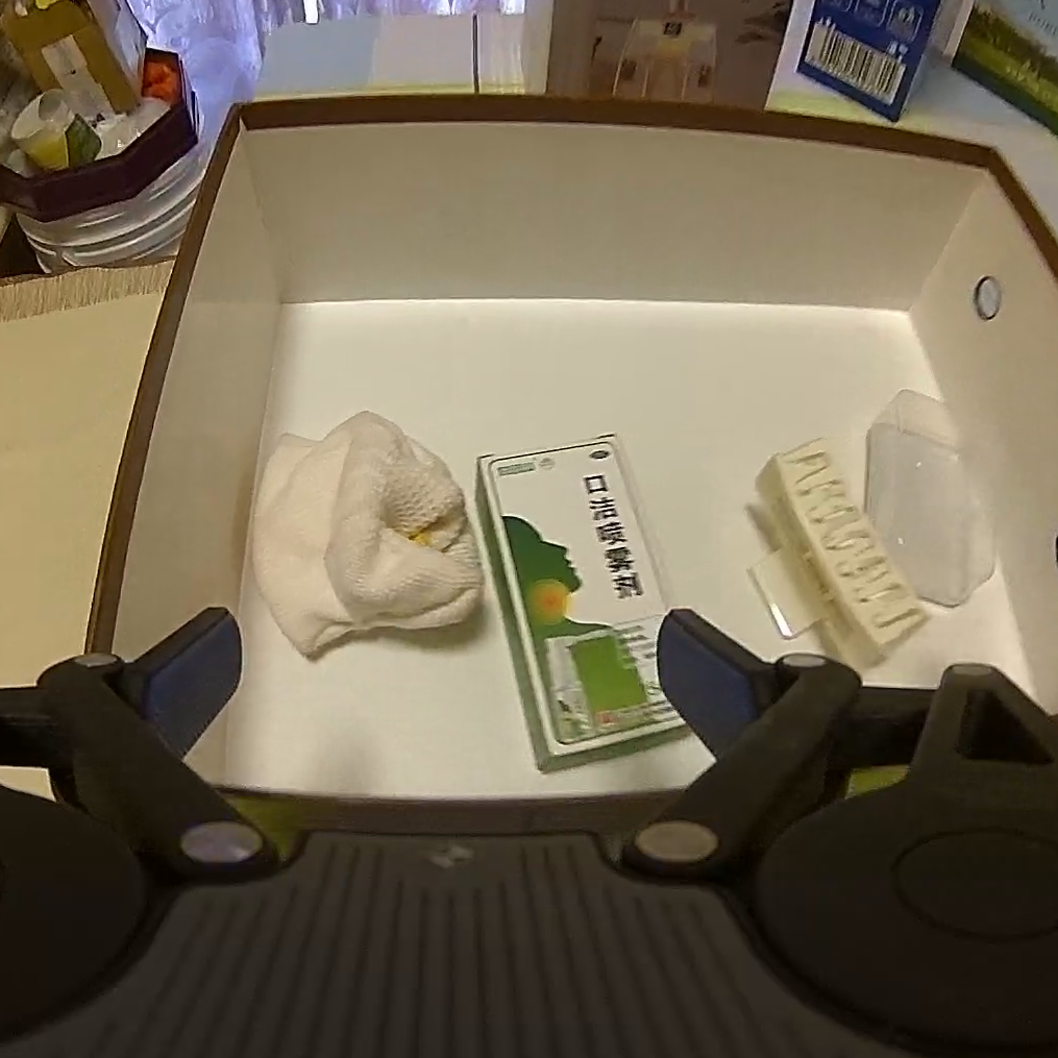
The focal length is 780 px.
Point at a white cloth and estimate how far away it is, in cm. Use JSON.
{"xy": [364, 535], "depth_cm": 24.0}
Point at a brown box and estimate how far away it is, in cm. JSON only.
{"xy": [80, 46], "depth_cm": 75.6}
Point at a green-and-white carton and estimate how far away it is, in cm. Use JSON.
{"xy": [577, 587], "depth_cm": 25.9}
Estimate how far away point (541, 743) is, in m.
0.237
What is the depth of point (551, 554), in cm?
26.6
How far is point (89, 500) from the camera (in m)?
0.625
